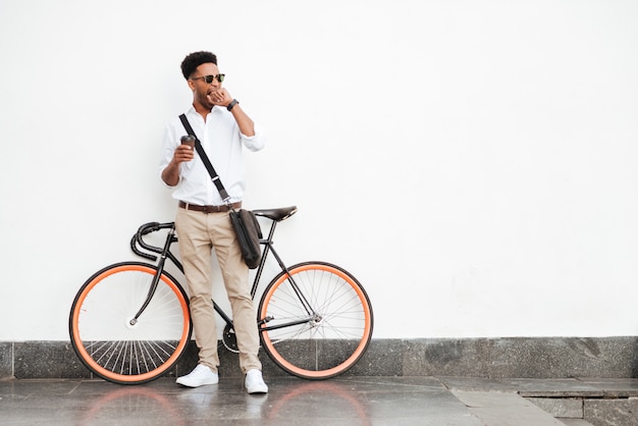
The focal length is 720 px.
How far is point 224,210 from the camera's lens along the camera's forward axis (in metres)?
5.34

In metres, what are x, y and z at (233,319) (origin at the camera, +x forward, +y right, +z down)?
(5.43, -0.65, 0.81)

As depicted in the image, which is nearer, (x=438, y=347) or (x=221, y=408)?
(x=221, y=408)

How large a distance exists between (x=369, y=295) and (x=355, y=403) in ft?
3.58

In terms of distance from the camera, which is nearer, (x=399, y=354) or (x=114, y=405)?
(x=114, y=405)

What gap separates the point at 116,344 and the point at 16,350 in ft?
2.57

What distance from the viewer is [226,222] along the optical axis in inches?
210

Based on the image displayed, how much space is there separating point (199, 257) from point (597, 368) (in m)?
3.34

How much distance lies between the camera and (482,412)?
4.85 m

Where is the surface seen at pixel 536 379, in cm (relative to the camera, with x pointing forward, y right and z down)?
(578, 176, 135)

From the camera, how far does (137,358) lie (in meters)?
5.66

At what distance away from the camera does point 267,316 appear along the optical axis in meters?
5.70

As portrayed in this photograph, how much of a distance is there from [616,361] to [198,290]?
3424 mm

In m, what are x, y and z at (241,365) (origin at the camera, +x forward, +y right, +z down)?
(5.35, -0.58, 1.14)

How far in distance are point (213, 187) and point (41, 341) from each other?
1921 millimetres

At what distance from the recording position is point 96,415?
4672mm

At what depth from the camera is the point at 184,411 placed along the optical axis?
15.5ft

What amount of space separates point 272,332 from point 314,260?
681 millimetres

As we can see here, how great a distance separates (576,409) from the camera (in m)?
5.44

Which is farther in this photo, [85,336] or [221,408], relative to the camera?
[85,336]

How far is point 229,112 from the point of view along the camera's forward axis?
5430mm
